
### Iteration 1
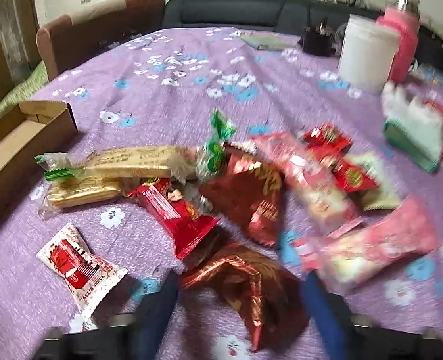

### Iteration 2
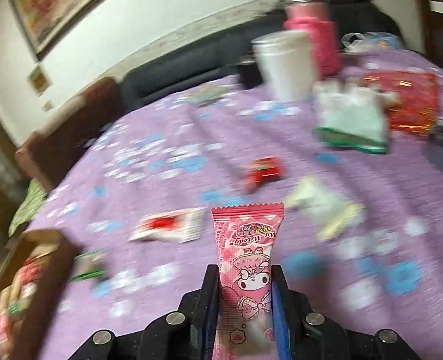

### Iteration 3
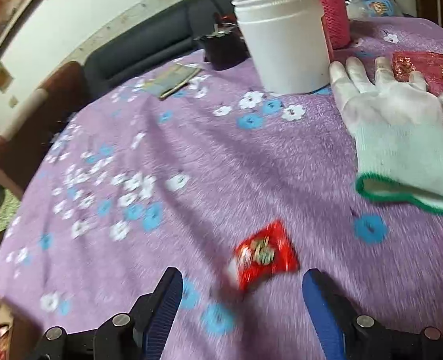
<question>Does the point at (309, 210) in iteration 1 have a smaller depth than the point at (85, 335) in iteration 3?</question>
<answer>No.</answer>
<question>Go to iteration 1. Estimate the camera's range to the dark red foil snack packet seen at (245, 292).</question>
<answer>Roughly 4.0 in.</answer>
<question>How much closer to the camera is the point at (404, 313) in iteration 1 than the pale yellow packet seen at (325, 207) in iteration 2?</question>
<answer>2.9 in.</answer>
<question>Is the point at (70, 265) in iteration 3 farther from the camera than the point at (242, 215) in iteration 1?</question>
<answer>Yes.</answer>
